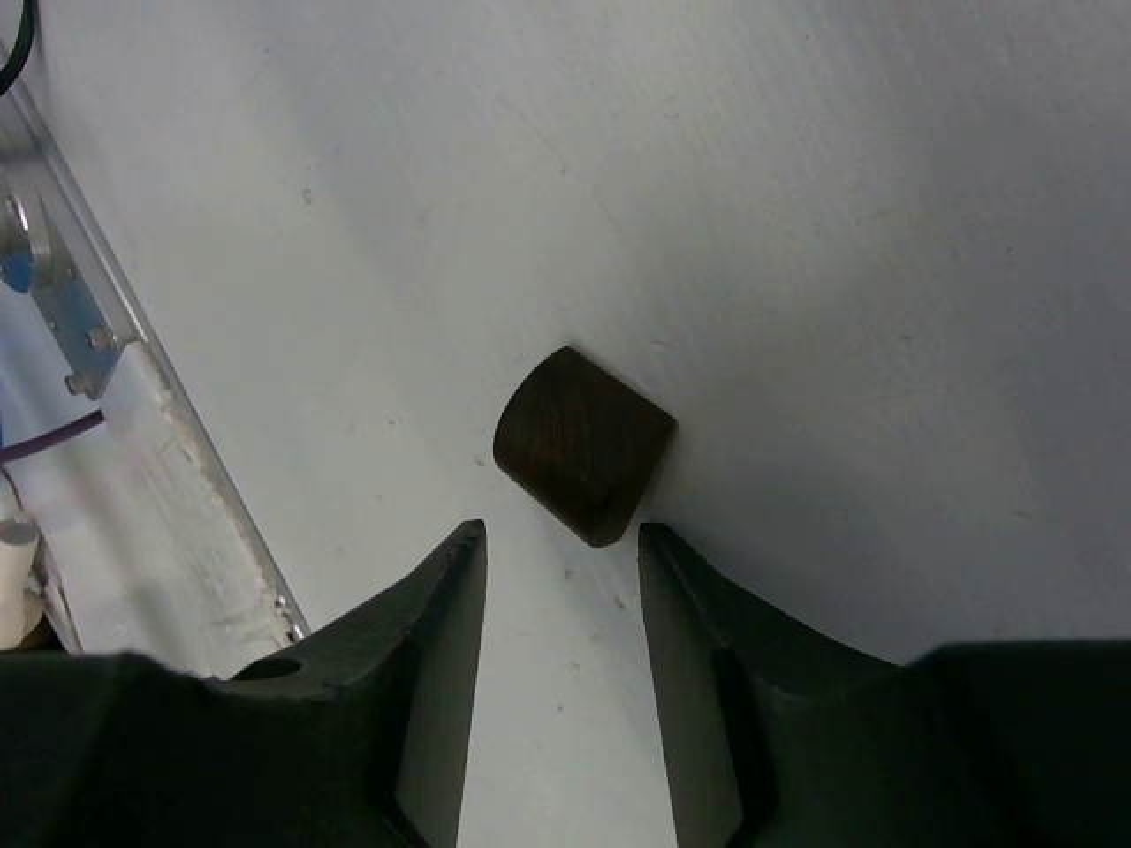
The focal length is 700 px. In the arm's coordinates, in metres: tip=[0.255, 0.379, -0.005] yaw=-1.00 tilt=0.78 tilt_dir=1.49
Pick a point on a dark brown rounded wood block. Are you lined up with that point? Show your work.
Dark brown rounded wood block: pixel (578, 440)
Where the gripper would land, going straight down: (573, 518)
Error right in the picture ~ 0.004 m
Error up in the picture ~ 0.020 m
Picture right, in the arm's axes = (cos(yaw), sin(yaw)) = (cos(-1.00), sin(-1.00)) = (0.540, -0.841)
Picture up, in the arm's axes = (-sin(yaw), cos(yaw)) = (0.841, 0.540)
Move = error right * picture right + error up * picture up = 0.004 * (0.540, -0.841) + 0.020 * (0.841, 0.540) = (0.019, 0.007) m
Goal = tip + move = (0.255, 0.379) + (0.019, 0.007) = (0.274, 0.386) m
Length of the move = sqrt(0.019**2 + 0.007**2) = 0.02025 m
Lined up (within 0.02 m)? 0.02025 >= 0.02, so no
